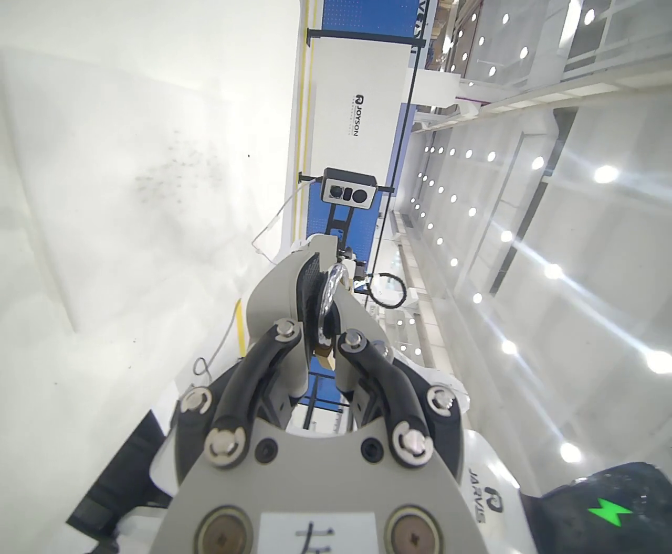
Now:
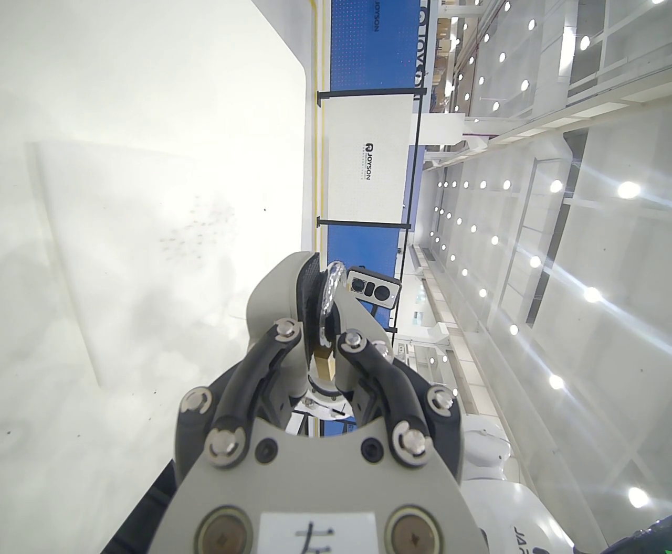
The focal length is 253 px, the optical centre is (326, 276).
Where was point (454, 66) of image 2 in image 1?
[455, 20]
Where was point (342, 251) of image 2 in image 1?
[323, 211]
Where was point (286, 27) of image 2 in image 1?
out of view
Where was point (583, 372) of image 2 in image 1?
[534, 340]
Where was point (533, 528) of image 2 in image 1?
[484, 470]
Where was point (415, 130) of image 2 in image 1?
[408, 87]
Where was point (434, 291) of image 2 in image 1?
[409, 257]
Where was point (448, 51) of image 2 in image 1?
[450, 3]
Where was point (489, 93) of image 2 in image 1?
[487, 56]
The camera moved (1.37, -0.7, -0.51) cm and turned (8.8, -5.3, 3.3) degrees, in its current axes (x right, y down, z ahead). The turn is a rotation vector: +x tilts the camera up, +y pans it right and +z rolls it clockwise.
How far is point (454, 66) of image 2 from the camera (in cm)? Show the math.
Same point in image 1: (455, 20)
Lens distortion: too large to triangulate
Estimated depth ≈ 589.7 cm
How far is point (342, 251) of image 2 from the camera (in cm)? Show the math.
Same point in image 1: (323, 211)
Lens distortion: small
With the camera's turn undone = (323, 211) rotated by (-8.8, 5.3, -3.3) degrees = (344, 251)
Parallax in x = 344 − 342 = 2 px, too small to triangulate
Estimated depth ≈ 328.8 cm
